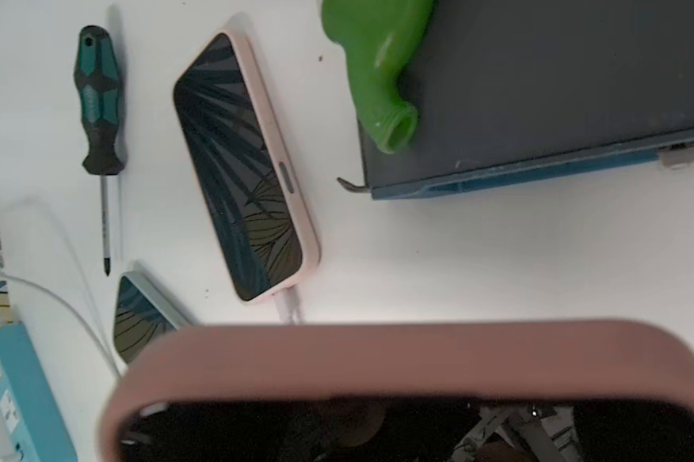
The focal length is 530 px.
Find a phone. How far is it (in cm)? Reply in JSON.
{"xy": [228, 125], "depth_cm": 33.3}
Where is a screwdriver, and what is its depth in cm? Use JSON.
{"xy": [96, 72], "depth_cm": 38.8}
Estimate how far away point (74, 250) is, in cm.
48.5
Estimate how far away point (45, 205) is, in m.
0.507
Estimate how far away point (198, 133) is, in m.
0.350
